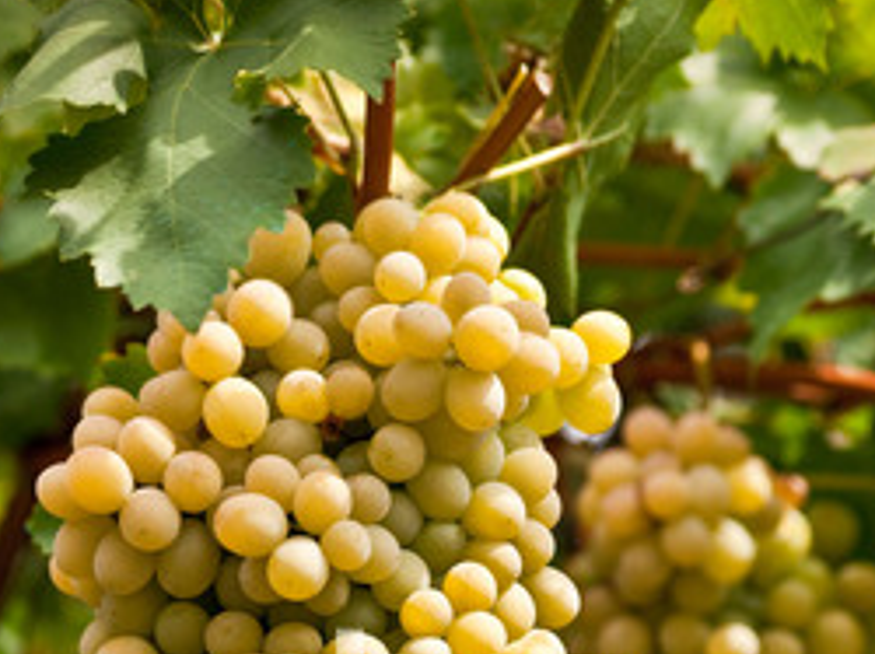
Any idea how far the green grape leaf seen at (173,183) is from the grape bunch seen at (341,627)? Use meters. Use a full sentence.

The real-world distance between the green grape leaf seen at (173,183) and the grape bunch seen at (341,627) is approximately 0.128 m.

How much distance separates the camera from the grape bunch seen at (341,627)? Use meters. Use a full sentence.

The estimated depth of the grape bunch seen at (341,627) from the camera is 0.753 m.

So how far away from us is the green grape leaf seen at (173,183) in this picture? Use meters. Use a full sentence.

In this image, the depth of the green grape leaf seen at (173,183) is roughly 0.776 m.

